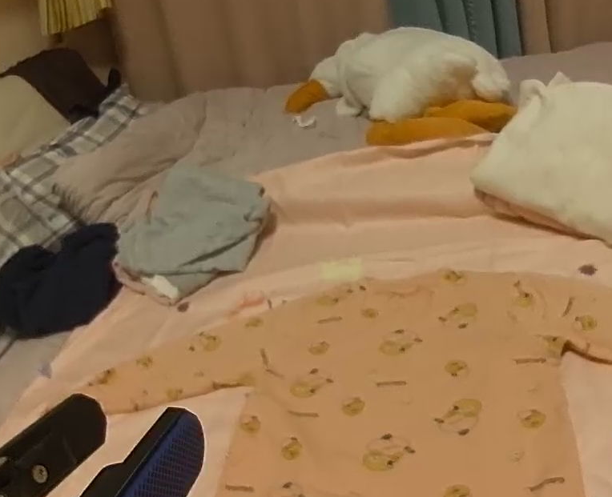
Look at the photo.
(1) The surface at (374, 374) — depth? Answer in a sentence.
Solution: From the lens, the surface at (374, 374) is about 52.8 centimeters away.
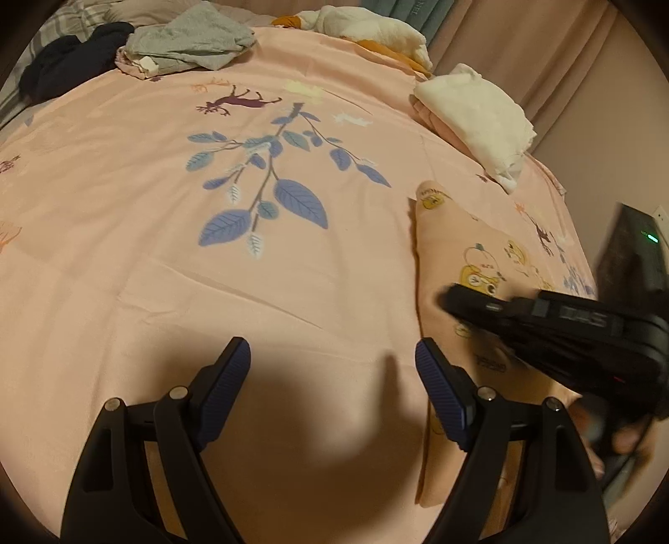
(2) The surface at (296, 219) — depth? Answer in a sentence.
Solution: From the lens, the surface at (296, 219) is about 17.1 centimeters away.
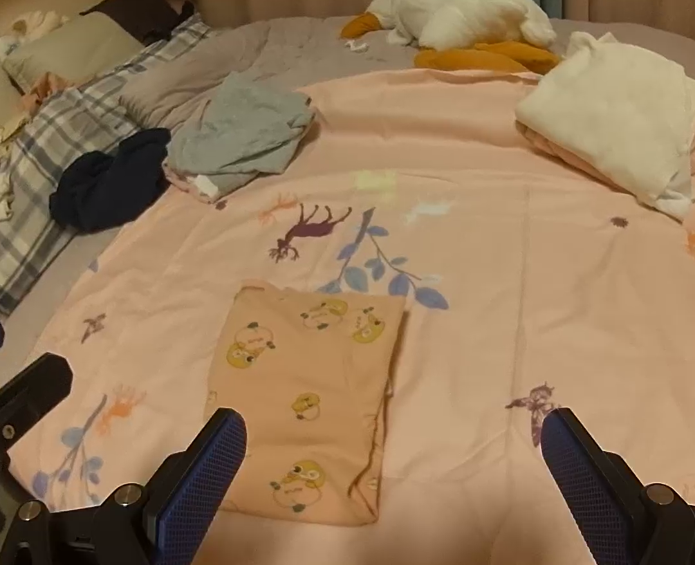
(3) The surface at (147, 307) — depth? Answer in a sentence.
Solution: From the lens, the surface at (147, 307) is about 49.6 centimeters away.
